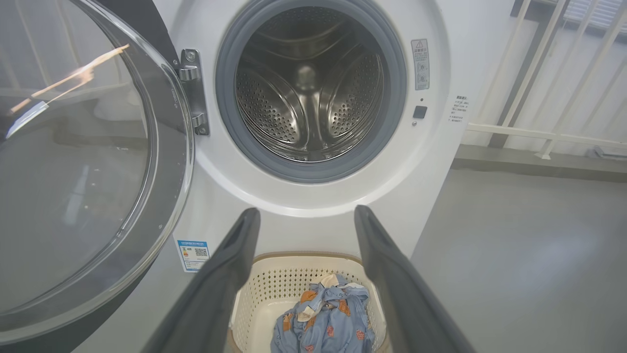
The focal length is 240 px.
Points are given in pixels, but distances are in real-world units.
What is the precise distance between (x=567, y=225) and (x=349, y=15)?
1222 millimetres

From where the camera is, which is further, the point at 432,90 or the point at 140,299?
the point at 140,299

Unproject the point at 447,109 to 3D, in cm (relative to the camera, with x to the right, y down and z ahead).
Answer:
(23.8, -10.8, 42.7)

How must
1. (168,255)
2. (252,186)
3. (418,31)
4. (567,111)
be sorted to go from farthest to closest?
(567,111), (168,255), (252,186), (418,31)

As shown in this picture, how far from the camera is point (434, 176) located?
1.615 ft

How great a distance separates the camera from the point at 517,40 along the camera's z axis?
1109 millimetres

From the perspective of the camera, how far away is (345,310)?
1.472 ft

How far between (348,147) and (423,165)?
0.153 metres

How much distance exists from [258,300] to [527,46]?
5.189ft

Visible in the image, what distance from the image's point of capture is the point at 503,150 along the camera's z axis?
4.655 ft

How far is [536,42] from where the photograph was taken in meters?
1.107

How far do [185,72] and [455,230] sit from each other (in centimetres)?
93.6

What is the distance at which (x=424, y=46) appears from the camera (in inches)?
15.20

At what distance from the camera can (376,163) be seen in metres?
0.491

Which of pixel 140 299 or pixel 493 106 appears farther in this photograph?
pixel 493 106

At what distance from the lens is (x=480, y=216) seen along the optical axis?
0.951 metres

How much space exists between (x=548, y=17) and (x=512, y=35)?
0.173m

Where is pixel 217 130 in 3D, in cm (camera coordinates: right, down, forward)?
(-17.0, -7.0, 42.9)

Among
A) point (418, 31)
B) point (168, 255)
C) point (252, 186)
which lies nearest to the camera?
point (418, 31)

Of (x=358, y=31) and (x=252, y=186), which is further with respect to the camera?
(x=252, y=186)

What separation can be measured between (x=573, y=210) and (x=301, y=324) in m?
1.335

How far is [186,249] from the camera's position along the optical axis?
546mm

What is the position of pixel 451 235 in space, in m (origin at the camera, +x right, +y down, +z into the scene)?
(0.479, 0.226, 0.834)
